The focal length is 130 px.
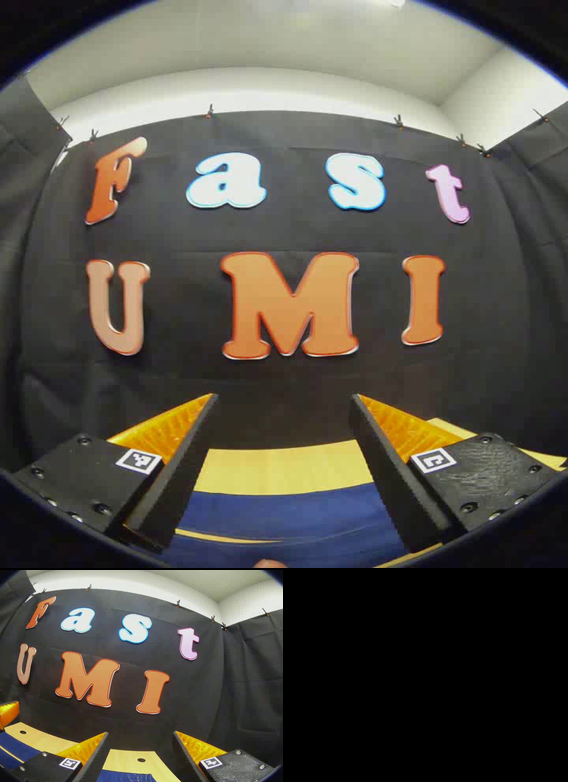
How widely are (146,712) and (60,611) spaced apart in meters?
1.002

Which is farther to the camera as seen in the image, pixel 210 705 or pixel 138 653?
pixel 210 705

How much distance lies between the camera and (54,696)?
0.620 meters

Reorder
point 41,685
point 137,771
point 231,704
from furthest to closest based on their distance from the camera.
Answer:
point 231,704 > point 41,685 > point 137,771

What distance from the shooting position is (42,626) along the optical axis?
574mm

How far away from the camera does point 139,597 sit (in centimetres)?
79.5

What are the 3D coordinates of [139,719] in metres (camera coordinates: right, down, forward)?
(-0.012, 0.324, 0.762)

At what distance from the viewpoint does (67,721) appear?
0.649 meters

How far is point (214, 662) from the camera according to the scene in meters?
0.904

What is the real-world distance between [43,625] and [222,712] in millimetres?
1547

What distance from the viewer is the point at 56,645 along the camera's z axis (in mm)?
611

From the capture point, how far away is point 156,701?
78.0 cm

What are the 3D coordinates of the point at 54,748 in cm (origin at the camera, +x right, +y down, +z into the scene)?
(-54.8, 51.0, 49.7)

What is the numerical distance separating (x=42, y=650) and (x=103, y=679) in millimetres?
469

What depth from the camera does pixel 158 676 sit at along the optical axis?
0.774 metres

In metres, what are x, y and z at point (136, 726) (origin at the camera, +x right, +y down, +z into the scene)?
(-0.035, 0.386, 0.761)

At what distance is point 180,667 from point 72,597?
3.352ft

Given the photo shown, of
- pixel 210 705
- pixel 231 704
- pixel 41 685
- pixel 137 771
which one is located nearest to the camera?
pixel 137 771

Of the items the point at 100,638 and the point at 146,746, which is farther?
the point at 146,746

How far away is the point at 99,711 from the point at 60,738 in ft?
1.447

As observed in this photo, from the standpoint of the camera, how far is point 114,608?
0.731 m

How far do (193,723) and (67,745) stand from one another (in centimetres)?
97.0
